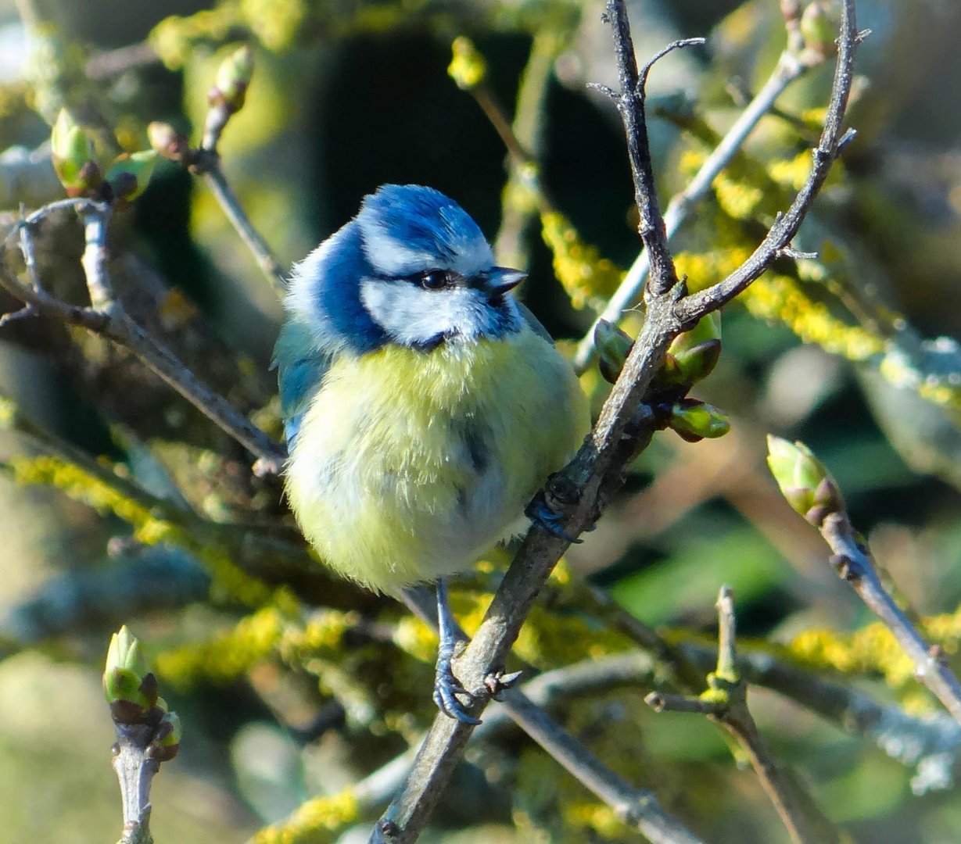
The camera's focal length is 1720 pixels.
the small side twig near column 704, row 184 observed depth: 0.289 m
